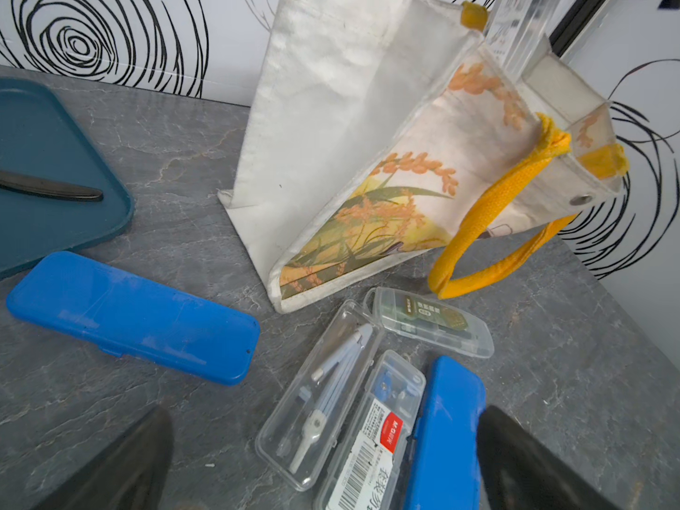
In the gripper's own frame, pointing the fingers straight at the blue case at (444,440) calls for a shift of 9.1 centimetres to the right and 15.1 centimetres down.
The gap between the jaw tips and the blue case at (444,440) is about 19.7 centimetres.
